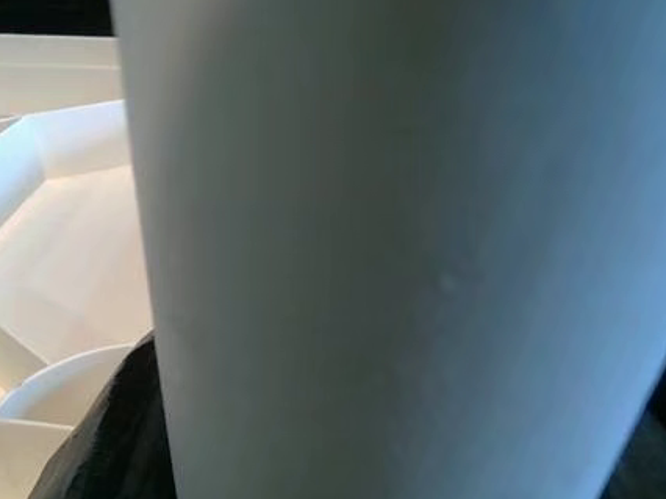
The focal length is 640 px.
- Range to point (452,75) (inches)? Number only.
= 1.7
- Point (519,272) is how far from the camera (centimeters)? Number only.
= 5.0
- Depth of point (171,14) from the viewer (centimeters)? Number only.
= 4.7
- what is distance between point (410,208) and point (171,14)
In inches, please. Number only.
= 0.9
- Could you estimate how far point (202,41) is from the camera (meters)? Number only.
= 0.046
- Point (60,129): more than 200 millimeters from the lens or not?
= yes
